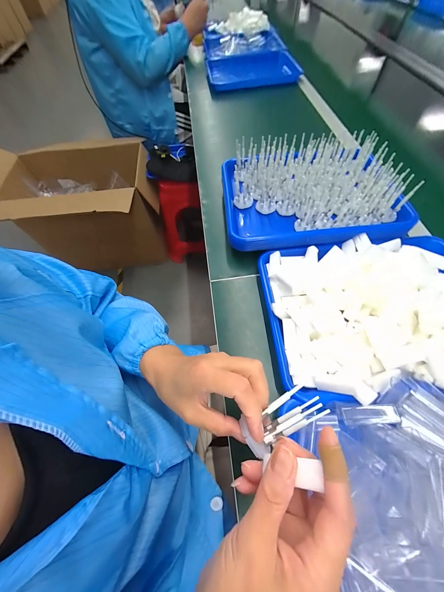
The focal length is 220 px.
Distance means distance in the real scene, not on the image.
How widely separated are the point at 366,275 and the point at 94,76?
4.546 feet

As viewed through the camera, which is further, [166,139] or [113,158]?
[166,139]

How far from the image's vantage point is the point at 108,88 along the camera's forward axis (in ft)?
3.267

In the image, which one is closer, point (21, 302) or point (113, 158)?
point (21, 302)

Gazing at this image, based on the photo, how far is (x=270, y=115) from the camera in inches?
37.54

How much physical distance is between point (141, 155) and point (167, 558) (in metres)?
1.260

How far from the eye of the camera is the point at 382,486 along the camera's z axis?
0.741ft

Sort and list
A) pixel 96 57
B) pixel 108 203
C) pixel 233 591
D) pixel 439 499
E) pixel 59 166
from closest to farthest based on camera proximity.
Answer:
pixel 233 591 → pixel 439 499 → pixel 108 203 → pixel 96 57 → pixel 59 166

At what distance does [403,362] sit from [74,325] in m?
0.377

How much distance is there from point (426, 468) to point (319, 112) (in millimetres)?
1270

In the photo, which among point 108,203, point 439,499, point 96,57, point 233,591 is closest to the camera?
point 233,591

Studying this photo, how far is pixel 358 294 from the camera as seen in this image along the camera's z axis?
0.309 metres

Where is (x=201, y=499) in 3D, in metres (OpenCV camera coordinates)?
(-0.030, 0.307, 0.328)

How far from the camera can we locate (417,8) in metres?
1.254

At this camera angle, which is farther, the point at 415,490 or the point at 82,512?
the point at 415,490

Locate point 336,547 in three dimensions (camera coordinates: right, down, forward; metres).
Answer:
(0.069, 0.153, 0.133)

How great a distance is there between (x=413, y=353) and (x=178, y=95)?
1456 millimetres

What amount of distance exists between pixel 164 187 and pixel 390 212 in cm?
88.1

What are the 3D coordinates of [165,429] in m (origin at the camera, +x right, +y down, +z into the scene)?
(-0.076, 0.181, 0.295)

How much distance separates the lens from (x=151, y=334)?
11.23 inches

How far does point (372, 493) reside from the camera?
0.226 meters

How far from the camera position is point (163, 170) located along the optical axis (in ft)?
3.261

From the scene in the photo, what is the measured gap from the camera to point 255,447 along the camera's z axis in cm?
18.9
